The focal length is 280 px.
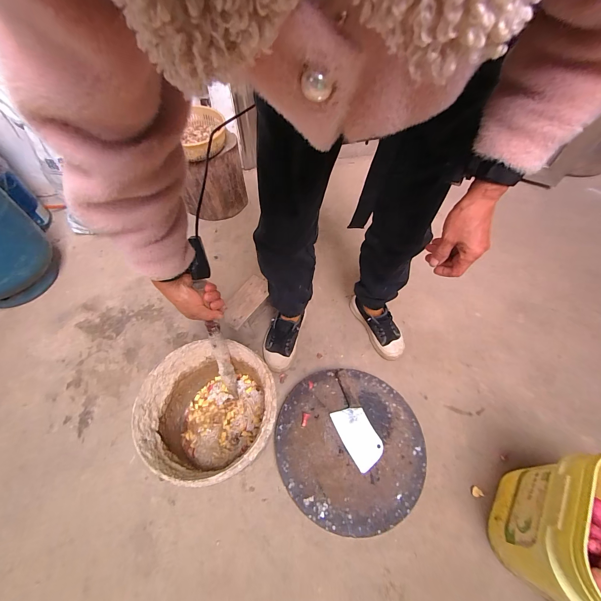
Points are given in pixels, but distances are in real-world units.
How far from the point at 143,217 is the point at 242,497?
64.9 centimetres

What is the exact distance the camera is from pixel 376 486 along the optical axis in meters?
0.636

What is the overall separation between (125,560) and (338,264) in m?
0.984

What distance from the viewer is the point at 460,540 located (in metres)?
0.605

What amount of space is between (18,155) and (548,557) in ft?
6.257

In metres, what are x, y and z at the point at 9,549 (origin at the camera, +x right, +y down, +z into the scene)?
(-0.622, 0.533, 0.596)

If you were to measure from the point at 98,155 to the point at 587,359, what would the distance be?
126.2cm

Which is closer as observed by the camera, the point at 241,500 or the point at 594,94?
the point at 594,94

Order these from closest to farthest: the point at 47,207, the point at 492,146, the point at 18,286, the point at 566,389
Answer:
the point at 492,146
the point at 566,389
the point at 18,286
the point at 47,207

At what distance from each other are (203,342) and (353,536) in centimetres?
51.7

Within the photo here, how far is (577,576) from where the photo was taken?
1.327 feet

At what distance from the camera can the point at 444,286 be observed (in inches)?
40.06

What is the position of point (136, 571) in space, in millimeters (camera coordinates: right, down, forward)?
(-345, 570, 588)

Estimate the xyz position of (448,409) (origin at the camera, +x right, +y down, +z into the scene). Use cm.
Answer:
(40.9, 30.3, 77.4)

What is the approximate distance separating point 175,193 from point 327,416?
61.2 centimetres

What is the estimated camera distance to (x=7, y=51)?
20.6cm

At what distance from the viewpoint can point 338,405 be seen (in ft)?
2.401

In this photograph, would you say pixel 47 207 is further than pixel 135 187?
Yes

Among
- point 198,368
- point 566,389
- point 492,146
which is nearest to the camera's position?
point 492,146

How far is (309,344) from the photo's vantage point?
2.860ft

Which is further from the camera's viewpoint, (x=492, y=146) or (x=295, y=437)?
(x=295, y=437)

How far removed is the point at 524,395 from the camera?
2.556 feet

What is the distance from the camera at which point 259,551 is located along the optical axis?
59.8 cm
